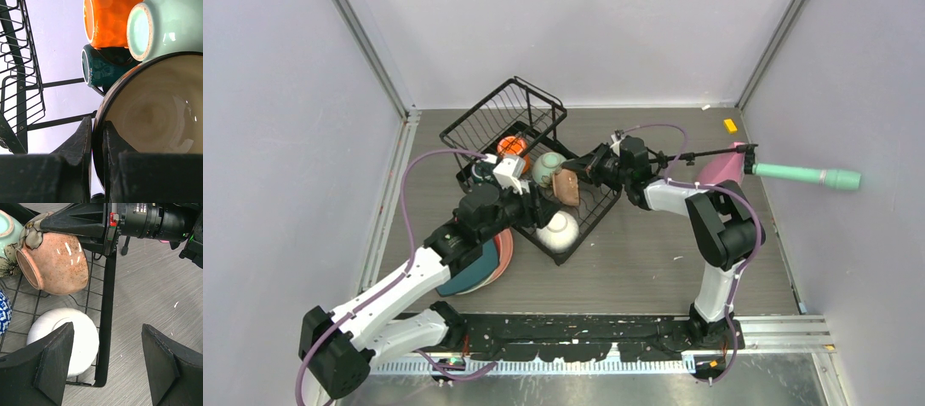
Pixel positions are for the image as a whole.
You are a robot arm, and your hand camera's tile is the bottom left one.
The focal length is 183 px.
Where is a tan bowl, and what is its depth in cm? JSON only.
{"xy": [53, 260], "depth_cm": 23.6}
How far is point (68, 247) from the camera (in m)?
0.237
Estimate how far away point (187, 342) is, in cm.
47.6
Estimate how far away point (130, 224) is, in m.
0.246
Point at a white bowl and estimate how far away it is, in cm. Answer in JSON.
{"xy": [81, 329], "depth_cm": 27.5}
